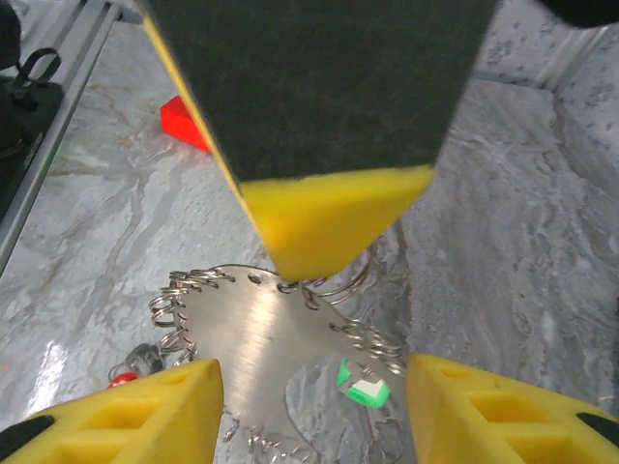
fingertip-to-plate at [242, 333] distance: 0.051 m
